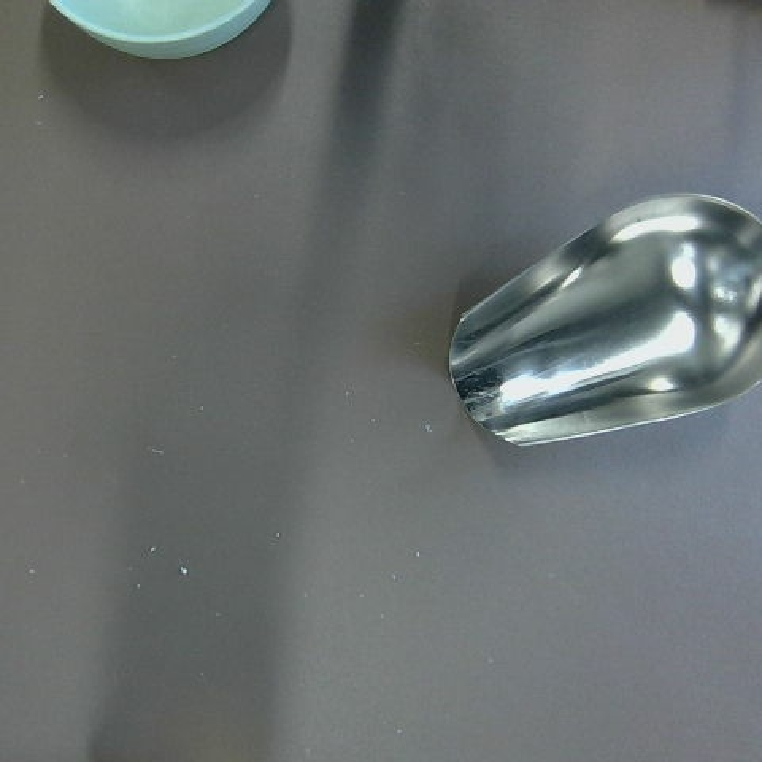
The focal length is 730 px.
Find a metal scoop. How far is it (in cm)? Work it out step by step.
Pixel: (651, 321)
Endpoints: (600, 225), (645, 423)
Size in the image = sqrt((645 - 600)^2 + (423 - 225)^2) = 203 px
Actual size ≈ 9.2 cm
Distance from the camera = focal length * actual size / size in the image = 730 * 9.2 / 203 = 33.1 cm
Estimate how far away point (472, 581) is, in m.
0.36
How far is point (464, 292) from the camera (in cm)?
36.9
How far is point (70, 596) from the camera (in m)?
0.38
